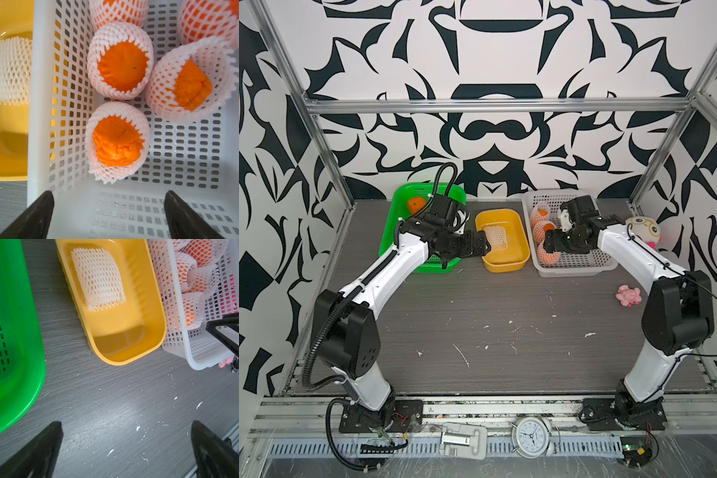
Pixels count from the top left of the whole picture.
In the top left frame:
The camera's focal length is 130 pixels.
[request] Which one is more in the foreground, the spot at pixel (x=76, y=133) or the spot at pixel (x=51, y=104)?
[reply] spot at pixel (x=51, y=104)
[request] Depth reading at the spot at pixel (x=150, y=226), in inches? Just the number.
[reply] 6.2
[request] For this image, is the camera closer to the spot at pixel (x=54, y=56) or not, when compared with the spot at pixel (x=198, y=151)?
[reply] Yes
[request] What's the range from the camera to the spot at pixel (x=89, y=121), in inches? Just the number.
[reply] 5.6
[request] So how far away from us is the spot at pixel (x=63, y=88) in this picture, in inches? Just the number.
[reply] 5.5
